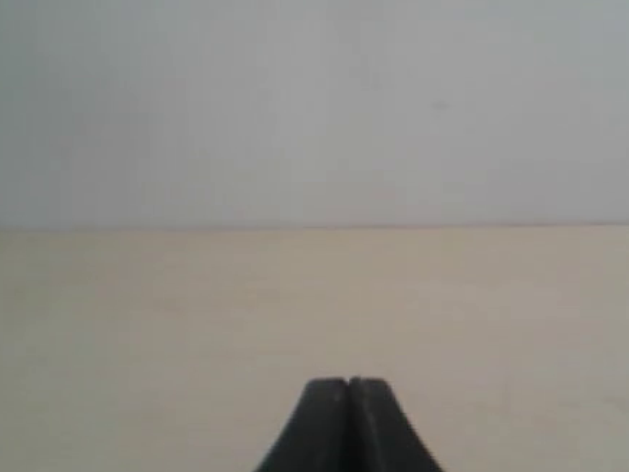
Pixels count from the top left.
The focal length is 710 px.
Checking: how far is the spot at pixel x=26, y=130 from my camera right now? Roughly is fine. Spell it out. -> sixty-six centimetres
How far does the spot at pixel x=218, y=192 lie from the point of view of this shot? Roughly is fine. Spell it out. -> sixty-nine centimetres
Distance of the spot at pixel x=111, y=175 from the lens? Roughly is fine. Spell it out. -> sixty-eight centimetres
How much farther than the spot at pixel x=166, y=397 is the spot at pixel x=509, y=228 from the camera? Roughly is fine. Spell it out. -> twenty-five centimetres
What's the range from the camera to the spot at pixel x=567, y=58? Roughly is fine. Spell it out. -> sixty-seven centimetres
